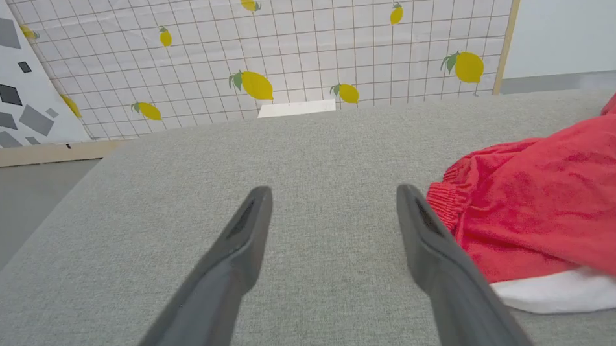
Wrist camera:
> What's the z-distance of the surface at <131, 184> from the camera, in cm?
34.2 cm
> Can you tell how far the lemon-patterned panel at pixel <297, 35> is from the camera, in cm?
82.1 cm
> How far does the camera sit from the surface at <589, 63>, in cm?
101.3 cm
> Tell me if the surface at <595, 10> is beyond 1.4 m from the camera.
no
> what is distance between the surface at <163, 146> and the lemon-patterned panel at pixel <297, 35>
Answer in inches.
21.6 in
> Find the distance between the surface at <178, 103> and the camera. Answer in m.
0.960 m
